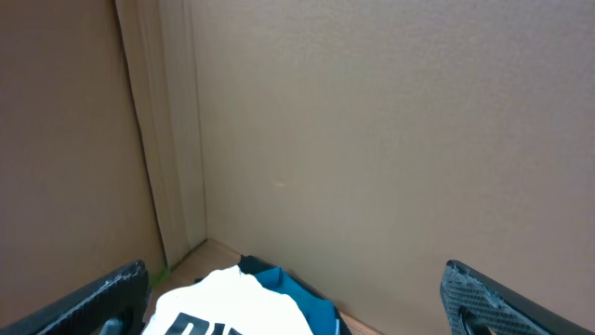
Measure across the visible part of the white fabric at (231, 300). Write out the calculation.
Actual size ≈ 20.3 cm
Opposite edges: (158, 300), (292, 300)
Size in the image = 292 - 158 = 134 px
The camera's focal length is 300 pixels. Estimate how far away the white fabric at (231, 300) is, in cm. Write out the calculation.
Depth = focal length * actual size / size in the image = 300 * 20.3 / 134 = 45.4 cm
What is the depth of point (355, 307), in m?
0.55
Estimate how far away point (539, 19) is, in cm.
25.2
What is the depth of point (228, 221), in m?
0.64
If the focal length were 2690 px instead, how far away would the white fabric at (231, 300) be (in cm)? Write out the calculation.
Depth = focal length * actual size / size in the image = 2690 * 20.3 / 134 = 407.5 cm
